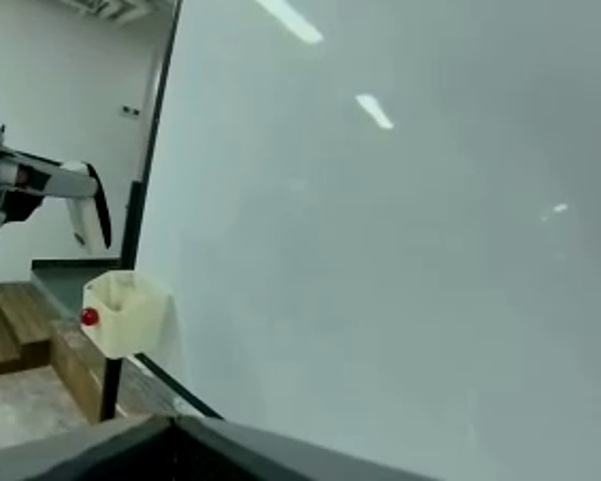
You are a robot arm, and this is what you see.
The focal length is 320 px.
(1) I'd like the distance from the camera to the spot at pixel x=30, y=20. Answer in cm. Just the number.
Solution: 154.0
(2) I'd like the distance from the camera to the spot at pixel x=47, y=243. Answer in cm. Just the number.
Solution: 205.7
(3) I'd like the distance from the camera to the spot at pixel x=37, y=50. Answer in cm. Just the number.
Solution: 164.9
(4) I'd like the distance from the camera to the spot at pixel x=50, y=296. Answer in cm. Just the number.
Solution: 169.6
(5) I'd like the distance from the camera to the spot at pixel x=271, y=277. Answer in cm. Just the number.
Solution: 39.9
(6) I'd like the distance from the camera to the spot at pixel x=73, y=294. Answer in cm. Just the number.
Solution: 181.0
